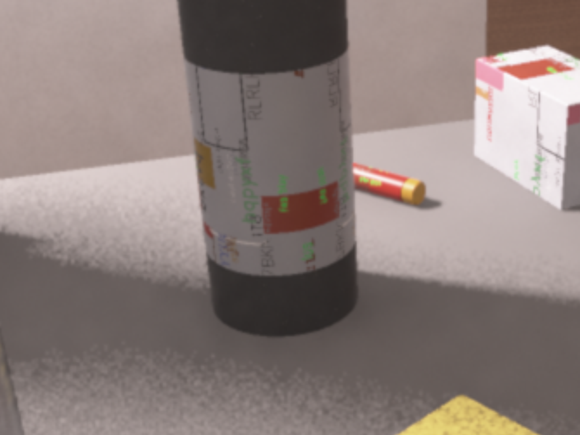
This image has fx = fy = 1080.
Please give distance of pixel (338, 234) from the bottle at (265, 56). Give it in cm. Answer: Approximately 11.4 centimeters.
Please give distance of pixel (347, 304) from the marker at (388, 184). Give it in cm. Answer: Approximately 15.8 centimeters.
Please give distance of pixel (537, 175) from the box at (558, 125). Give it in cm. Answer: Approximately 5.0 centimeters.
